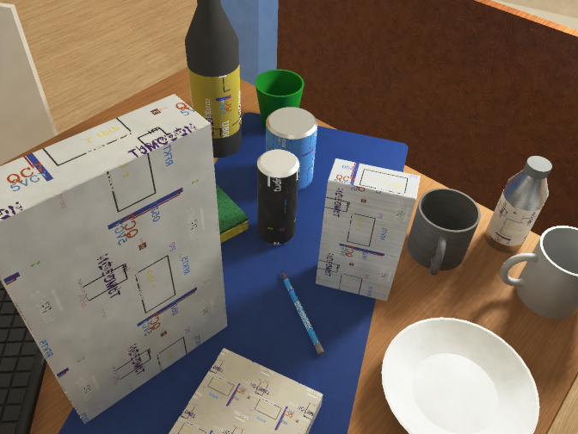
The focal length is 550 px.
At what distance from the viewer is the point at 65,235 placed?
417 mm

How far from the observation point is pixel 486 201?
3.725ft

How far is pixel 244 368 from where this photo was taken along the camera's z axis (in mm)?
606

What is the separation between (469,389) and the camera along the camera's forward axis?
62.6cm

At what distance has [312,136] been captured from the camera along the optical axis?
0.778m

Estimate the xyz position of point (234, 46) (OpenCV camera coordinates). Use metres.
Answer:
(-0.077, -0.238, 0.771)

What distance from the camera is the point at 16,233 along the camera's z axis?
15.19 inches

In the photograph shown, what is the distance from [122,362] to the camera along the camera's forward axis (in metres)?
0.566

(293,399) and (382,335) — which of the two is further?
(382,335)

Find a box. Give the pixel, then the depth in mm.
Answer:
(108, 248), 456 mm

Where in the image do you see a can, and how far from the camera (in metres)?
(277, 195), 0.694 metres

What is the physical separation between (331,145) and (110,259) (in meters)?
0.531

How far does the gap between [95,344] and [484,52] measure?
2.617 ft

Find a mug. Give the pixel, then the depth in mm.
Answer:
(439, 239), 695 mm

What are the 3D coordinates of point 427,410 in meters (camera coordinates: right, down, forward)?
(0.152, 0.213, 0.607)

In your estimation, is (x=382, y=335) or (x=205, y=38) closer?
(x=382, y=335)

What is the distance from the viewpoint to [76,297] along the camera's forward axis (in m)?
0.465

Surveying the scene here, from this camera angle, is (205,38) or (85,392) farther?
(205,38)

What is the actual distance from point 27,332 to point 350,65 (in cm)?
82.8

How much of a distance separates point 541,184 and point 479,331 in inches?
7.95
